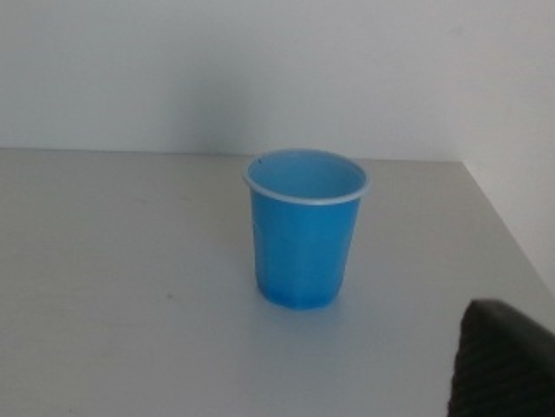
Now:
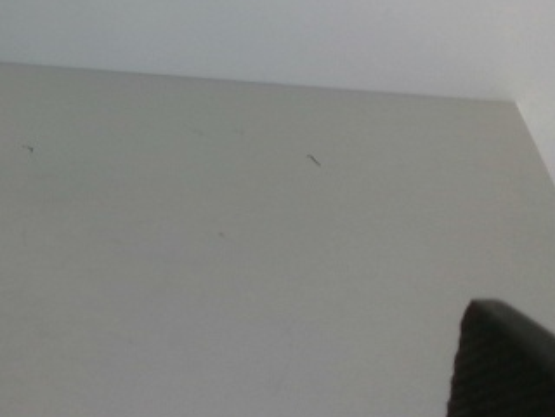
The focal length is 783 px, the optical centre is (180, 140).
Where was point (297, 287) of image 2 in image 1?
[252, 347]
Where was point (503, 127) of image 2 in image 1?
[454, 185]
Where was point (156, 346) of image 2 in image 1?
[100, 416]
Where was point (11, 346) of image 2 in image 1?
out of view
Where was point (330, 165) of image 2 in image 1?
hidden
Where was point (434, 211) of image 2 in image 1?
[391, 265]
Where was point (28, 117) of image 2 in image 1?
out of view
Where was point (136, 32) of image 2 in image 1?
[76, 104]
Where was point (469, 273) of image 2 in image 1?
[433, 324]
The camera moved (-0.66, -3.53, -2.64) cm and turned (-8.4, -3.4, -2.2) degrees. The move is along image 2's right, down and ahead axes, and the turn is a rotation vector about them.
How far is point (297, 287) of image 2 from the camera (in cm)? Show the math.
Match in image 1: (252, 347)
Lens distortion: small
Without the rotation = (252, 347) rotated by (8.4, 3.4, 2.2) degrees = (291, 232)
Parallax in y = 232 − 287 = -55 px
Pixels from centre = 232 − 140 = 92 px
Depth = (focal length × move down − pixels from centre × move ahead) / parallax = (783 × (-3.53) − 92 × (-2.64)) / (-55) = (-2763.99 − (-242.88)) / (-55) = -2521.11 / (-55) = 45.8 cm
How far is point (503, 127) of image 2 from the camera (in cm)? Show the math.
Match in image 1: (454, 185)
Lens distortion: small
Without the rotation = (454, 185) rotated by (8.4, 3.4, 2.2) degrees = (508, 81)
Parallax in y = 81 − 127 = -46 px
Pixels from centre = 81 − 140 = -59 px
Depth = (focal length × move down − pixels from centre × move ahead) / parallax = (783 × (-3.53) − (-59) × (-2.64)) / (-46) = (-2763.99 − 155.76) / (-46) = -2919.75 / (-46) = 63.5 cm
